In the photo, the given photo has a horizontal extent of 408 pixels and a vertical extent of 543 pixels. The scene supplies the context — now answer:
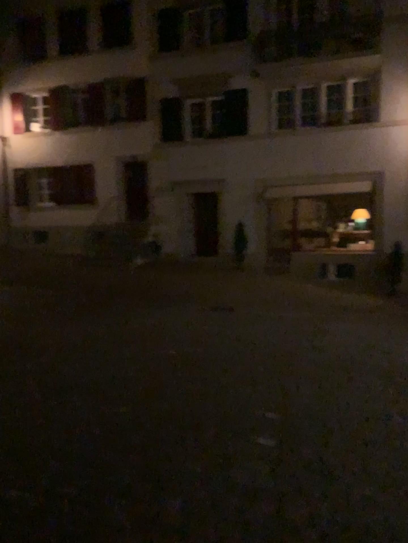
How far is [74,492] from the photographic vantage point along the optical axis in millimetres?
2605

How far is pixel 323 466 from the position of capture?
303cm

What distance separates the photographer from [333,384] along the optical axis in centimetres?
461

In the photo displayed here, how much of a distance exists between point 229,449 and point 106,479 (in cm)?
88

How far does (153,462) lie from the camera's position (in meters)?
2.96

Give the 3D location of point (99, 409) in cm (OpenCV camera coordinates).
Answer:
(-84, 117, 372)

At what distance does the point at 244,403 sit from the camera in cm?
403

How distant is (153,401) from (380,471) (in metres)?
1.87

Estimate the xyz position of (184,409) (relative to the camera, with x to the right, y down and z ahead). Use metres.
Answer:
(-0.15, 1.20, 3.83)

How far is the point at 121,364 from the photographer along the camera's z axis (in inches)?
189

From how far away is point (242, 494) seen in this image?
2664mm

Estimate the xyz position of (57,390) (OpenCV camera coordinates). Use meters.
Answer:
(-1.28, 1.10, 4.03)

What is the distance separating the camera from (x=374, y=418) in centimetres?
387

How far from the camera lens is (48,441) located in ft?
10.4
